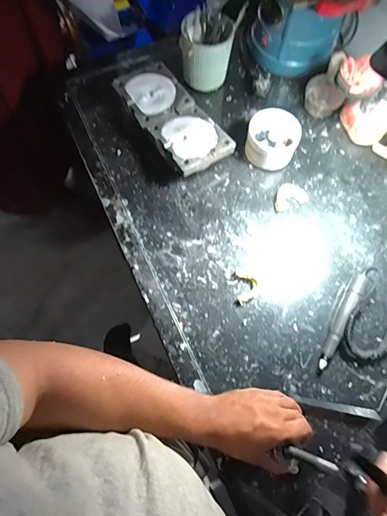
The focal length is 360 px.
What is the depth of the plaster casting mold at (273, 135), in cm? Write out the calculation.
Edge pixels: (273, 107), (273, 171)
Real size: about 12.0 cm
Size in the image = 171 - 107 = 64 px
Distance = focal length * real size / size in the image = 360 * 12.0 / 64 = 67.5 cm
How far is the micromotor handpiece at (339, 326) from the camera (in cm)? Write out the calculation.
Edge pixels: (369, 278), (317, 368)
Real size: about 16.7 cm
Size in the image = sqrt((369 - 317)^2 + (368 - 278)^2) = 104 px
Distance = focal length * real size / size in the image = 360 * 16.7 / 104 = 57.8 cm
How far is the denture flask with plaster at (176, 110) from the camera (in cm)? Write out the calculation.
Edge pixels: (128, 73), (212, 164)
Real size: about 23.8 cm
Size in the image = sqrt((212 - 128)^2 + (164 - 73)^2) = 124 px
Distance = focal length * real size / size in the image = 360 * 23.8 / 124 = 69.1 cm
